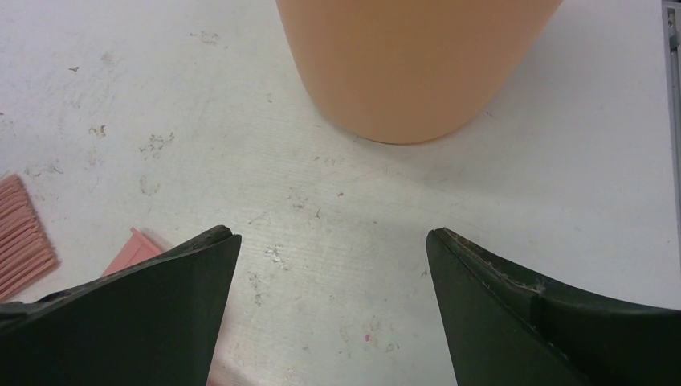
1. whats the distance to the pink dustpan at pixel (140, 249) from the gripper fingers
25.7 cm
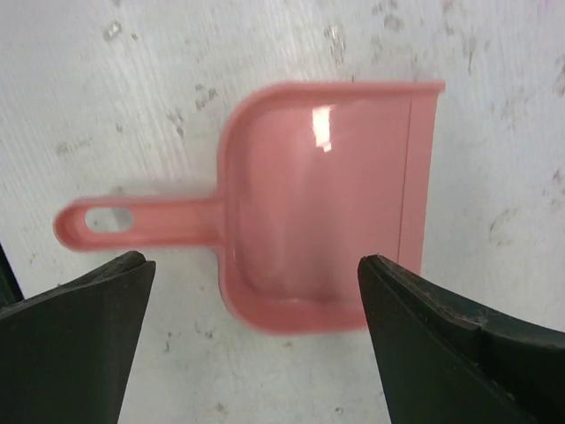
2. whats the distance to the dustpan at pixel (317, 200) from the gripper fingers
9.2 cm
